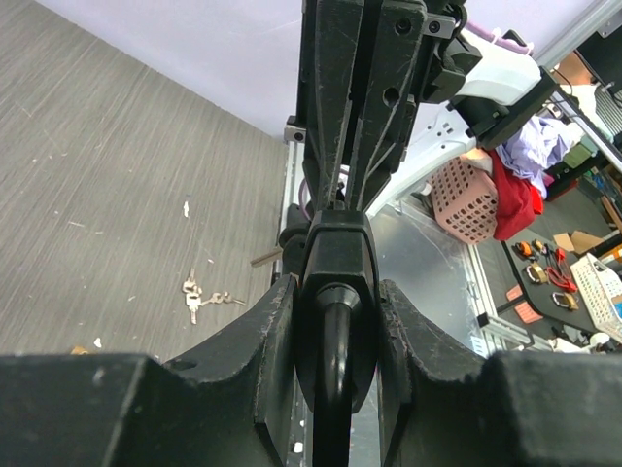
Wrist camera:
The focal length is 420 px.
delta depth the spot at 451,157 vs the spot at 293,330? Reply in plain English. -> The depth gap between the spot at 293,330 and the farther spot at 451,157 is 17.5 inches.
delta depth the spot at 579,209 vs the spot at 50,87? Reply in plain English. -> The depth gap between the spot at 50,87 and the farther spot at 579,209 is 162.7 inches.
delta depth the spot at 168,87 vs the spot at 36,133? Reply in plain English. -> The depth gap between the spot at 36,133 and the farther spot at 168,87 is 8.0 inches.
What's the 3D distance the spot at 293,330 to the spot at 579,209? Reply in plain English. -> The spot at 293,330 and the spot at 579,209 are 221.7 inches apart.
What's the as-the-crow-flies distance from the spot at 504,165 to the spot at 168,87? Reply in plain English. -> The segment joining the spot at 504,165 and the spot at 168,87 has a length of 27.9 inches.
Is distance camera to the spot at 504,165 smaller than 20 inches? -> no
